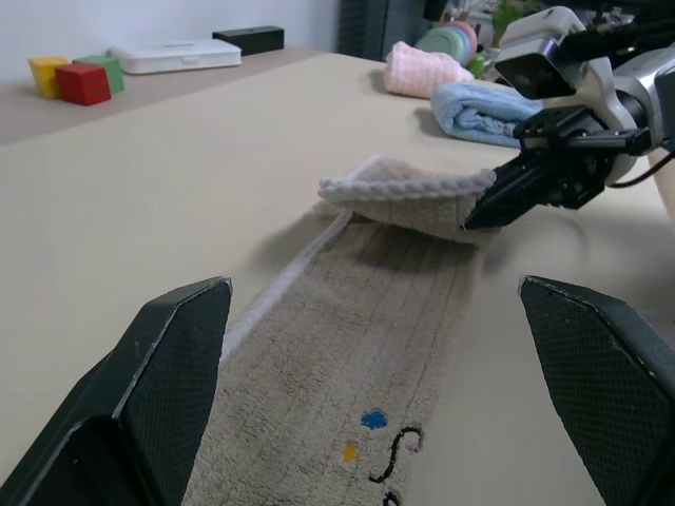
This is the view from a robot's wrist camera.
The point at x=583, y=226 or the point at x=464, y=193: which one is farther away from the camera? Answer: The point at x=583, y=226.
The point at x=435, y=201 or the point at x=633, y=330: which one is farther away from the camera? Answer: The point at x=435, y=201.
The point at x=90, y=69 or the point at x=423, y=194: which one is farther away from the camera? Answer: The point at x=90, y=69.
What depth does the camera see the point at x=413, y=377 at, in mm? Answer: 204 mm.
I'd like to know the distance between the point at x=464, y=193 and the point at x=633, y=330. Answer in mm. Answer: 183 mm.
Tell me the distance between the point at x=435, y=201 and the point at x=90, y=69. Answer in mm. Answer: 473 mm.
